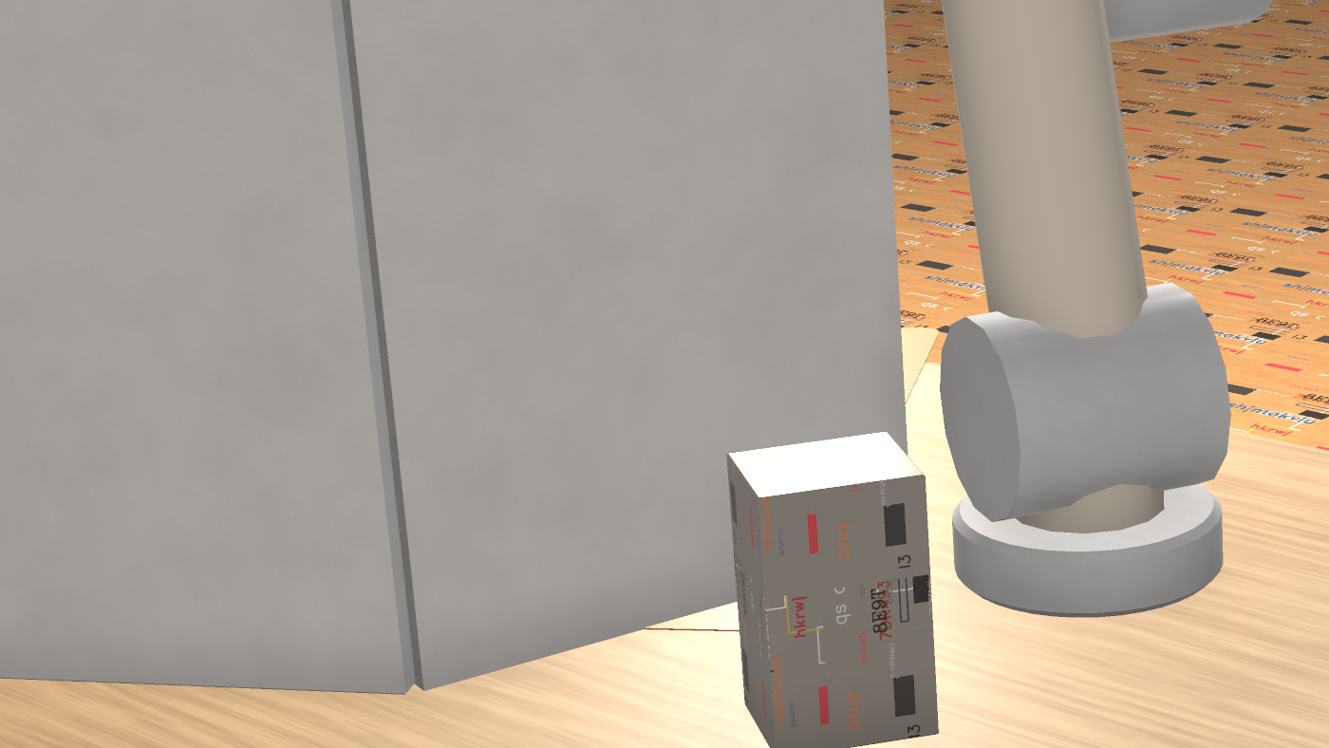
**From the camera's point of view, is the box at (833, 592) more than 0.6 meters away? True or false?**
True

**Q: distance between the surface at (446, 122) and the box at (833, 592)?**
About 0.28 meters

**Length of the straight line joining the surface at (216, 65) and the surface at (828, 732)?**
About 0.41 meters

